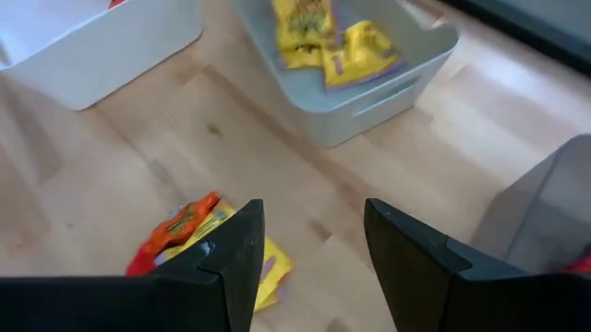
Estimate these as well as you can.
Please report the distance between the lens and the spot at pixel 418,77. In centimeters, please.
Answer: 22.5
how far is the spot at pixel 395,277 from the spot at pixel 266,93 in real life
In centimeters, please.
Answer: 25.4
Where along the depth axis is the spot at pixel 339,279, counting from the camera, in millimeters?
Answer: 240
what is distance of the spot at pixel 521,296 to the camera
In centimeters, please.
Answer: 4.6
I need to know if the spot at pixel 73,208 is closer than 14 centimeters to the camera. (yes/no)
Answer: No.
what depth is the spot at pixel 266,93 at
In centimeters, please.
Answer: 31.1
